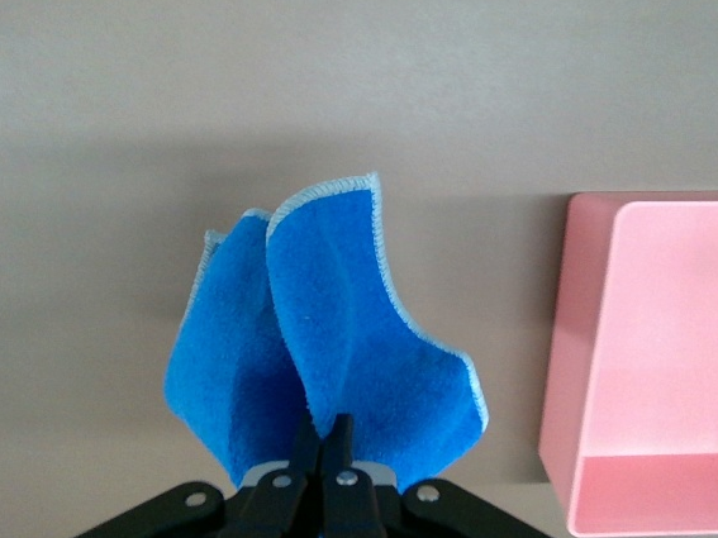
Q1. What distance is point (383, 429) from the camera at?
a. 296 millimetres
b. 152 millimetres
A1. b

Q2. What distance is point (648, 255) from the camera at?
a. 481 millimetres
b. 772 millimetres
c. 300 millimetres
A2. a

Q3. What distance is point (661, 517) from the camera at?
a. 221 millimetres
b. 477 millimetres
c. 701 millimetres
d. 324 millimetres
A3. b

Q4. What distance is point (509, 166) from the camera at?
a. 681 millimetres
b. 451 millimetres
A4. b

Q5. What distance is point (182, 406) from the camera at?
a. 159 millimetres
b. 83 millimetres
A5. a

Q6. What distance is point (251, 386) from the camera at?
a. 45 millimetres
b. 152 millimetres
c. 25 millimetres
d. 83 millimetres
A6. b

